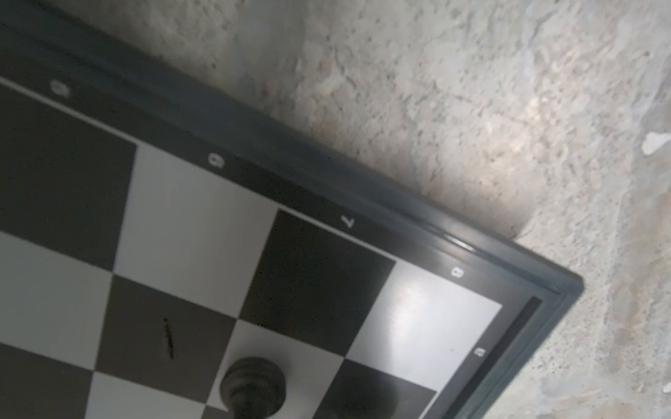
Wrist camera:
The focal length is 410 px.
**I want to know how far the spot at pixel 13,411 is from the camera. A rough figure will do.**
10 cm

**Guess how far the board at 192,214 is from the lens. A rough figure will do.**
9 cm

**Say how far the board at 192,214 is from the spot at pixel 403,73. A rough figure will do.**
5 cm

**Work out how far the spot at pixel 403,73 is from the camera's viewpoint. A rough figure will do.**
10 cm

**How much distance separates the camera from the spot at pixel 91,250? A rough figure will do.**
9 cm

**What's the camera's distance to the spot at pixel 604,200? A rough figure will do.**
10 cm

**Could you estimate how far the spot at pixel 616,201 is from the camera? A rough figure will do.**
10 cm

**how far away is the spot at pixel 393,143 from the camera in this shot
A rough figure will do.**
10 cm

